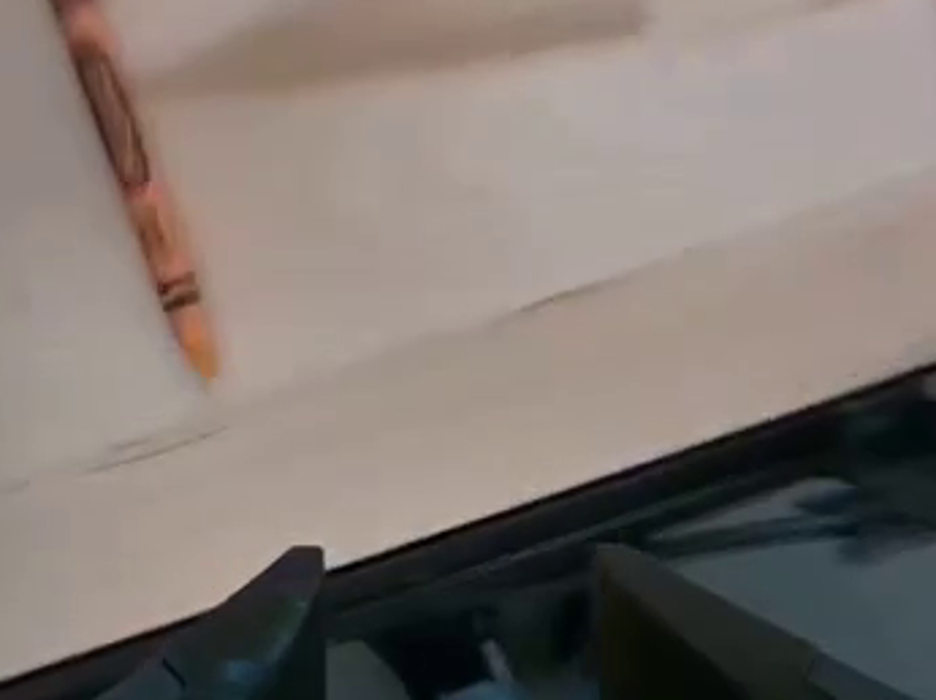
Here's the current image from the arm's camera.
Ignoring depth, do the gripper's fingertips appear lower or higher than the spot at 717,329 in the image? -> Lower.
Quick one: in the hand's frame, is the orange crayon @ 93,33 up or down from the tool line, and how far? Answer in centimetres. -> Up: 7.2 centimetres.
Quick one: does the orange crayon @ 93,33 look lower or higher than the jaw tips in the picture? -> Higher.
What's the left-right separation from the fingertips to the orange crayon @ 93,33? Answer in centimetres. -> Left: 7.0 centimetres.
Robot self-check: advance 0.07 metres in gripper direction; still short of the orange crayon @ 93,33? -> Yep.
